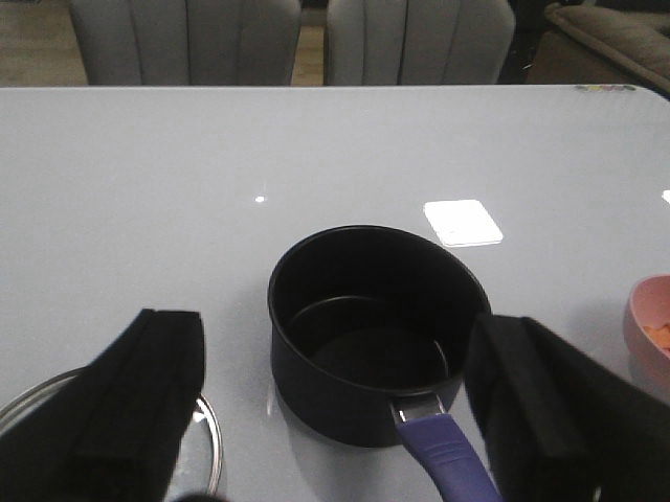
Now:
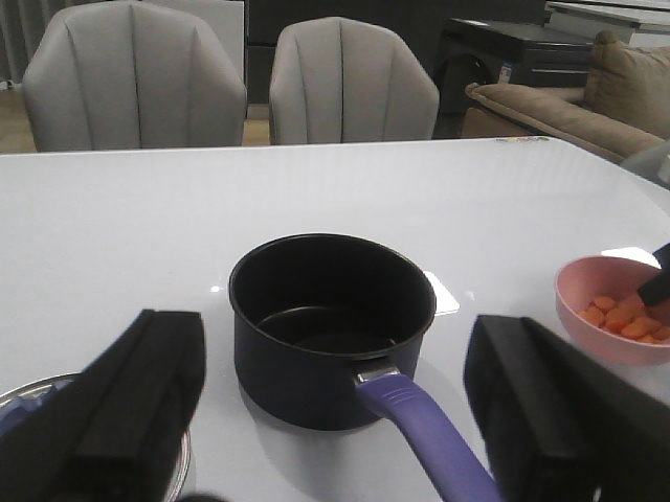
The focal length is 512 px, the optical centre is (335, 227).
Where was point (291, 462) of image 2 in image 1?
[323, 479]
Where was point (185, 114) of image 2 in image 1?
[235, 34]
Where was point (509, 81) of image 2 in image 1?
[595, 3]
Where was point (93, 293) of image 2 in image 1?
[134, 262]
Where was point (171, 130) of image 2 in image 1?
[220, 51]
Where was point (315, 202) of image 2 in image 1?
[366, 161]
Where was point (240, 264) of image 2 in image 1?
[280, 262]
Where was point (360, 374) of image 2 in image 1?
[402, 411]
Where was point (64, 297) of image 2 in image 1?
[105, 265]
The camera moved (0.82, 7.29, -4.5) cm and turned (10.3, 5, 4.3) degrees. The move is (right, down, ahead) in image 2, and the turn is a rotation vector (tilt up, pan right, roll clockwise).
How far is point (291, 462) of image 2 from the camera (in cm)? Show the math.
Match in image 1: (323, 479)
Lens distortion: small
With the camera's turn undone = (323, 479) rotated by (-10.3, -5, -4.3) degrees = (299, 609)
Parallax in y = 609 - 462 = 147 px
Pixels from centre = 609 - 227 = 382 px
Depth = (focal length · move down - pixels from centre · move ahead) / parallax = (512 · 7.29 - 382 · (-4.5)) / 147 = (3732.48 - (-1719)) / 147 = 5451.48 / 147 = 37.1 cm
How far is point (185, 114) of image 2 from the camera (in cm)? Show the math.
Match in image 1: (235, 34)
Lens distortion: small
With the camera's turn undone = (235, 34) rotated by (-10.3, -5, -4.3) degrees = (183, 140)
Parallax in y = 140 - 114 = 26 px
Pixels from centre = 140 - 227 = -87 px
Depth = (focal length · move down - pixels from centre · move ahead) / parallax = (512 · 7.29 - (-87) · (-4.5)) / 26 = (3732.48 - 391.5) / 26 = 3340.98 / 26 = 128.5 cm
